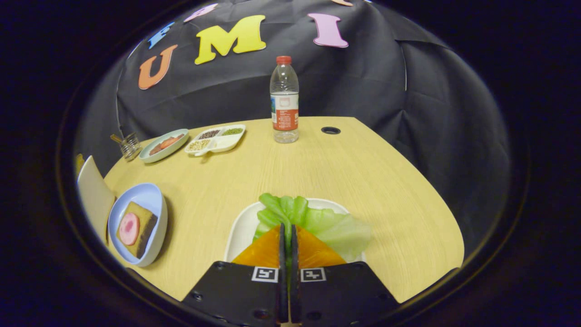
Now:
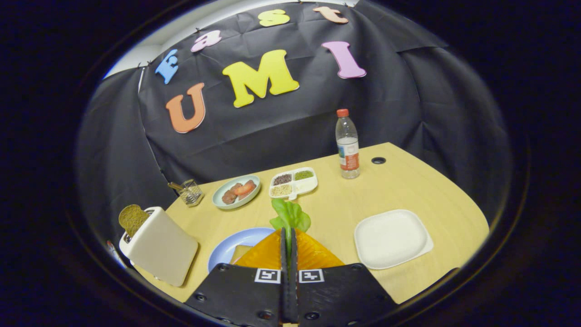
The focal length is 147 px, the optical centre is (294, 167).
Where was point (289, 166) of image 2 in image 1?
[227, 123]
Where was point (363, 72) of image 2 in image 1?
[344, 44]
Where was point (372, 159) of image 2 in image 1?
[323, 128]
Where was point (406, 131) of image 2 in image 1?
[381, 115]
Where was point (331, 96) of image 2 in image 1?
[298, 59]
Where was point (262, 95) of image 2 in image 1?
[224, 53]
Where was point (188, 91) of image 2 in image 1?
[161, 53]
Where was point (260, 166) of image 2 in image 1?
[204, 125]
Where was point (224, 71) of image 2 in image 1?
[198, 34]
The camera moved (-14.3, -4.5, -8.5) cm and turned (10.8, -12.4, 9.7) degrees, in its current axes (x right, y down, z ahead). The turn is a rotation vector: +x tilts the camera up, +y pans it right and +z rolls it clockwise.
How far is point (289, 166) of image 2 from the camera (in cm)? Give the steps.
Match in image 1: (227, 123)
Lens distortion: too large to triangulate
Estimated depth ~ 66.8 cm
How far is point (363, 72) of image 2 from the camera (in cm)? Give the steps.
Match in image 1: (344, 44)
Lens distortion: too large to triangulate
Estimated depth ~ 55.8 cm
